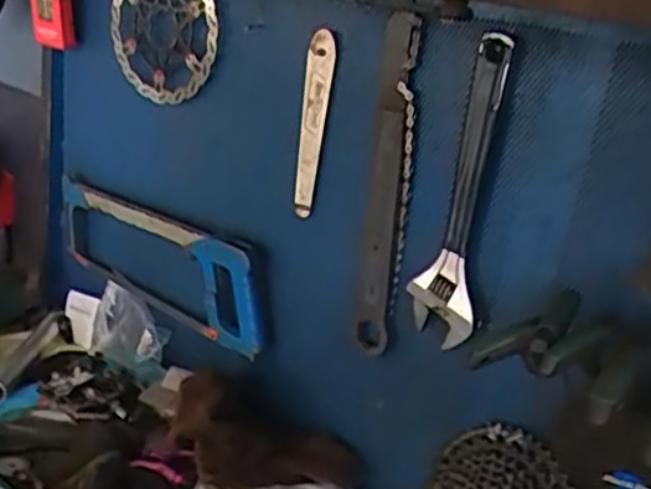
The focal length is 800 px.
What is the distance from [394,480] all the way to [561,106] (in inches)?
17.37

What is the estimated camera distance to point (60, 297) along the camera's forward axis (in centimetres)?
119.3

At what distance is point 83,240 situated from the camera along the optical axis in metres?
1.15

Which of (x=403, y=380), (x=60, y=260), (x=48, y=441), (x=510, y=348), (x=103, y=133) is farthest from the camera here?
(x=60, y=260)

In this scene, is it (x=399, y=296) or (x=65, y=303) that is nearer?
(x=399, y=296)

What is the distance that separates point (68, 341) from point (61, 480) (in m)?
0.34

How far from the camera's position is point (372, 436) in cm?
89.3

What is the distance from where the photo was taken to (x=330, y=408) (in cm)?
91.8

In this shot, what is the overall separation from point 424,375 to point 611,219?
246 millimetres

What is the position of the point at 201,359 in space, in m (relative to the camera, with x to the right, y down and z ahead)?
(-0.160, 0.148, 1.030)

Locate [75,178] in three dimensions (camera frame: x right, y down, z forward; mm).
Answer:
(-351, -93, 1112)

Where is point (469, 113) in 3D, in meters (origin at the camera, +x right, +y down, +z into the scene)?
(0.128, -0.117, 0.725)

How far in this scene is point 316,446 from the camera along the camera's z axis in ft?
2.99

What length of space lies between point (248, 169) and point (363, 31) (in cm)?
23.0

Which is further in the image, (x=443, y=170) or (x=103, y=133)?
(x=103, y=133)

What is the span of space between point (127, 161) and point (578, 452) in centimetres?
64.9

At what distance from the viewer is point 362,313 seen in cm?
86.0

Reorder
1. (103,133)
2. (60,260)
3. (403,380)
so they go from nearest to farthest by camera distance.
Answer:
(403,380), (103,133), (60,260)

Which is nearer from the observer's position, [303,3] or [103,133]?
[303,3]

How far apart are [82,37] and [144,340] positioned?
1.322 ft

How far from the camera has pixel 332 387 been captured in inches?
35.88

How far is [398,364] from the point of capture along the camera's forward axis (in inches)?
33.55

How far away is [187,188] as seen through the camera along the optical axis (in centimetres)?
97.4
